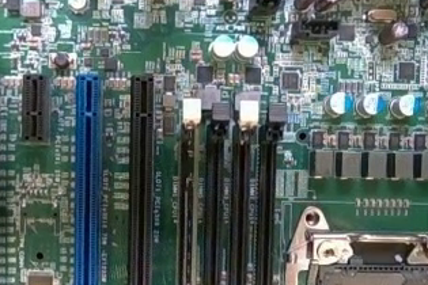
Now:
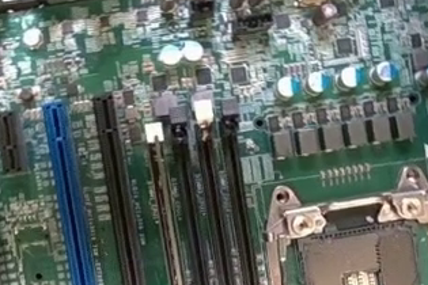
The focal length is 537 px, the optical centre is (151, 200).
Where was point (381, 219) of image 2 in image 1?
[411, 260]
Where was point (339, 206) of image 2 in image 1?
[369, 239]
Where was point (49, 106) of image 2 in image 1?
[84, 77]
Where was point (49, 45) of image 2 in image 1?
[95, 12]
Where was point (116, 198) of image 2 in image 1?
[137, 188]
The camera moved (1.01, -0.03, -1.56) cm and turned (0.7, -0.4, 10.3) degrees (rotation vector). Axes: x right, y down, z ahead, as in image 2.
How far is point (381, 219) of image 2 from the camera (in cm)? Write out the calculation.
In image 1: (411, 260)
Lens distortion: small
Without the rotation = (411, 260) rotated by (-0.7, 0.4, -10.3) degrees = (423, 219)
Shift in x = 423 - 381 = 42 px
Pixels from centre = 423 - 151 = 272 px
Depth = (focal length * move right - pixels from centre * move ahead) / shift = (537 * 1.01 - 272 * (-1.56)) / 42 = (542.37 - (-424.32)) / 42 = 966.69 / 42 = 23.0 cm
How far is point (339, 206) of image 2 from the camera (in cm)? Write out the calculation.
In image 1: (369, 239)
Lens distortion: small
Without the rotation = (369, 239) rotated by (-0.7, 0.4, -10.3) degrees = (378, 206)
Shift in x = 378 - 339 = 39 px
Pixels from centre = 378 - 151 = 227 px
Depth = (focal length * move right - pixels from centre * move ahead) / shift = (537 * 1.01 - 227 * (-1.56)) / 39 = (542.37 - (-354.12)) / 39 = 896.49 / 39 = 23.0 cm
